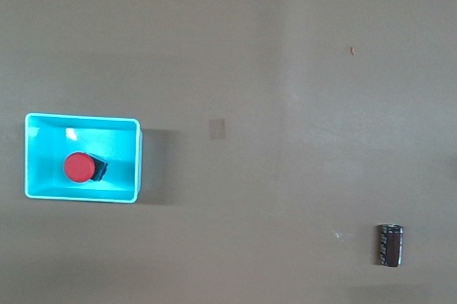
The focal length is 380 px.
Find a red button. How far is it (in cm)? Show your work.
Pixel: (79, 167)
Edge pixels: (66, 160), (93, 174)
Size in pixels = √((93 - 66)² + (174 - 160)²) = 30 px
Physical size ≈ 3.7 cm
Distance from the camera = focal length · physical size / size in pixels = 380 · 3.7 / 30 = 46.9 cm
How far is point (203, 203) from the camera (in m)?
0.57
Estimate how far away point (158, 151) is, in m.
0.56
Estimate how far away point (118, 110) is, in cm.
54.9
